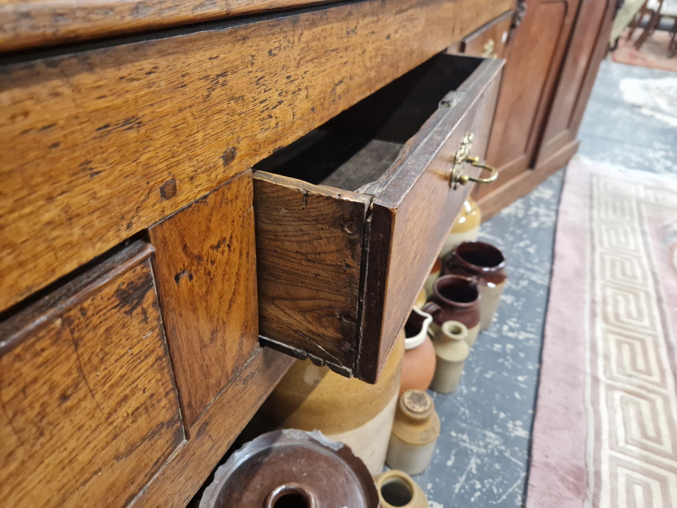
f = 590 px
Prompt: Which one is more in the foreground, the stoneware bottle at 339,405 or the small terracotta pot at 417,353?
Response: stoneware bottle

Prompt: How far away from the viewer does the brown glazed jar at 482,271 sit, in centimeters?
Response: 145.2

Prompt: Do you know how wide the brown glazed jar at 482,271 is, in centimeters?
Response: 15.6

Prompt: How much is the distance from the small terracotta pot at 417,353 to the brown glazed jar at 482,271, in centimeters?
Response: 35.2

